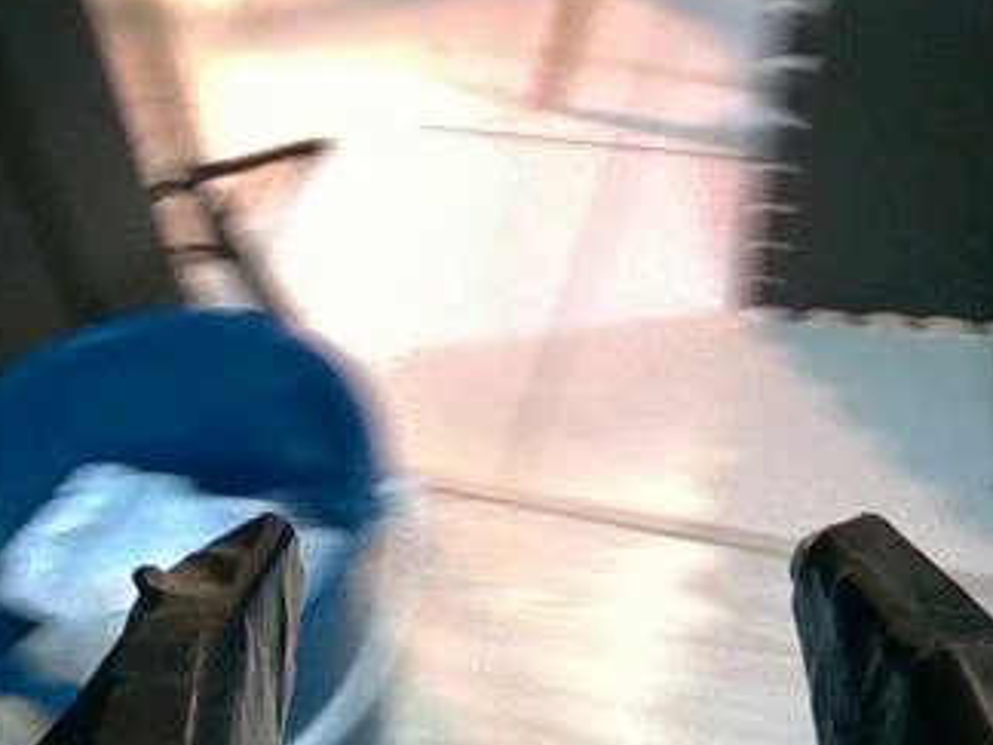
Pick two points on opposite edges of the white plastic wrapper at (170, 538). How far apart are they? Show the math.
Physical span ≈ 19.1 cm
Edge pixels: (4, 607), (265, 500)
Apparent span = √((265 - 4)² + (607 - 500)²) = 282 px
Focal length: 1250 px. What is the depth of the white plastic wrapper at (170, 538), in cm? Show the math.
Depth = focal length · physical span / apparent span = 1250 · 19.1 / 282 = 84.7 cm
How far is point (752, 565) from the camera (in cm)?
95.9
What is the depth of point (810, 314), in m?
1.135
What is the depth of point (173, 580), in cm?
9.0
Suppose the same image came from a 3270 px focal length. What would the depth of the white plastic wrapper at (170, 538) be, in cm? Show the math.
Depth = focal length · physical span / apparent span = 3270 · 19.1 / 282 = 221.5 cm
